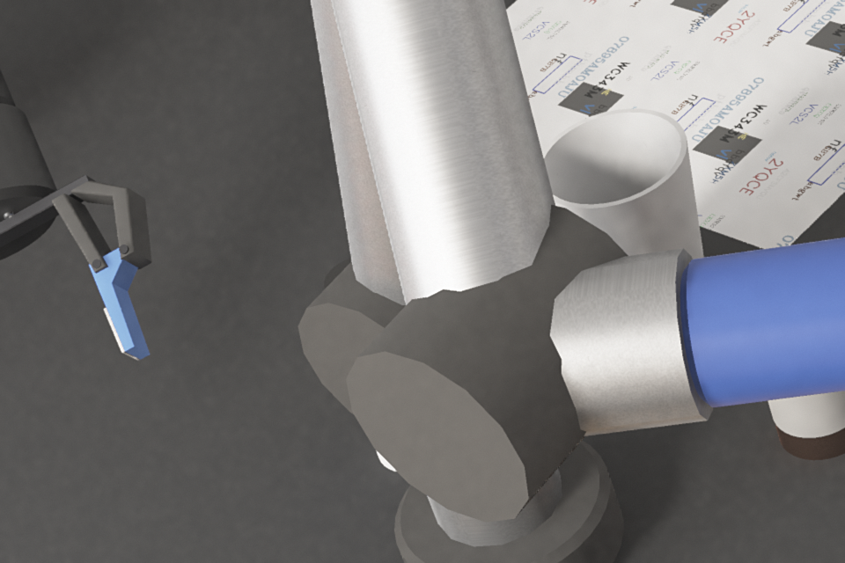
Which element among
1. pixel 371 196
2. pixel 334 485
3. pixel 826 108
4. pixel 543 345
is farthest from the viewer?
pixel 826 108

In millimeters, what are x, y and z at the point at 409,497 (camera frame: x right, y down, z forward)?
(-6, 103, 1441)

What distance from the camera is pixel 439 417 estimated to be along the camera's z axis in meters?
1.062

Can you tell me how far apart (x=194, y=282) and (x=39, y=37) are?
1.037ft

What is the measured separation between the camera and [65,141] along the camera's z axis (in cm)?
182.8

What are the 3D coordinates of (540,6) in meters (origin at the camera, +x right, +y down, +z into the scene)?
(0.070, -0.163, 1.793)

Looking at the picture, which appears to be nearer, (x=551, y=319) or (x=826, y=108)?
(x=551, y=319)

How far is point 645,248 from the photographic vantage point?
4.861ft

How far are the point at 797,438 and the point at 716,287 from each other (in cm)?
38.9

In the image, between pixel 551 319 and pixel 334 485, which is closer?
pixel 551 319

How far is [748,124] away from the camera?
64.85 inches

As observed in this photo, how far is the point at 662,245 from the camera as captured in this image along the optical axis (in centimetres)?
148.5

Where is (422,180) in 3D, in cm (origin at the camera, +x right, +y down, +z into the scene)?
(0.0, -3.6, 107.6)

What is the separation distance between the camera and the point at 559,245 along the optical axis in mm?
1078

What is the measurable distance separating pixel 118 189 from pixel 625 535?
293mm

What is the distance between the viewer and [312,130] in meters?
1.762

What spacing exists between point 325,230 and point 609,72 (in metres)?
0.188

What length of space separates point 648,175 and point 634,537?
0.203m

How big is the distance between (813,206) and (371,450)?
0.266 m

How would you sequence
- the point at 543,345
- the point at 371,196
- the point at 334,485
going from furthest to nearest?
the point at 334,485
the point at 371,196
the point at 543,345

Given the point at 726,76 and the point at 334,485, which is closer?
the point at 334,485

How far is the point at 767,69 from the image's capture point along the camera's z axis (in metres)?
1.680

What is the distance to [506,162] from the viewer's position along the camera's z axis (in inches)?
42.39
